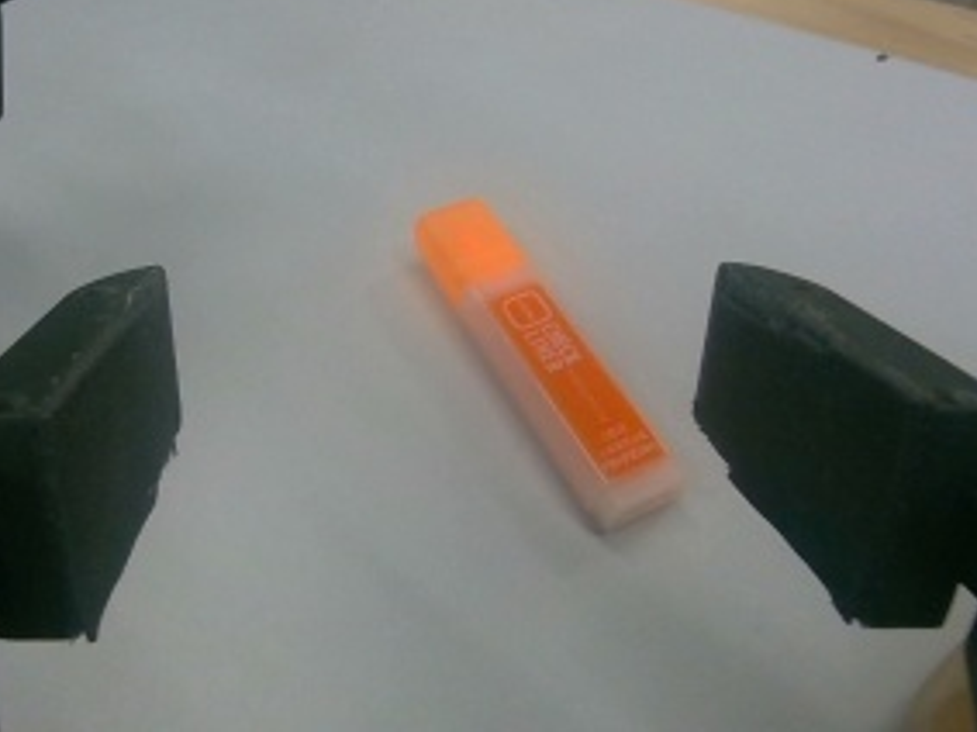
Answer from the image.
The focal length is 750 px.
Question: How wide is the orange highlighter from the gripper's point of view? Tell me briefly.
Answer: Something like 25 mm.

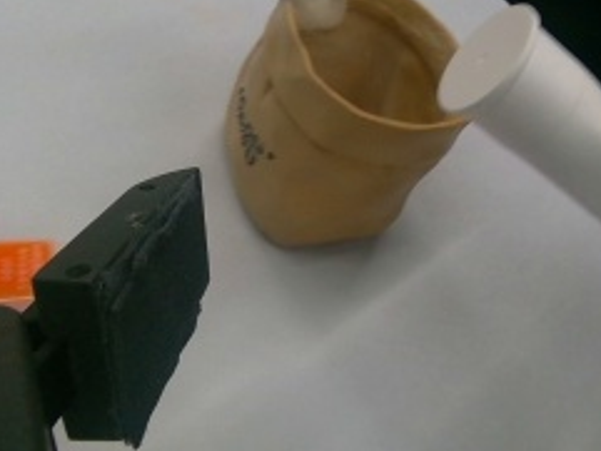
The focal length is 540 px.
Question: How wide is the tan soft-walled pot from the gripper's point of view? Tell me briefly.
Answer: Something like 72 mm.

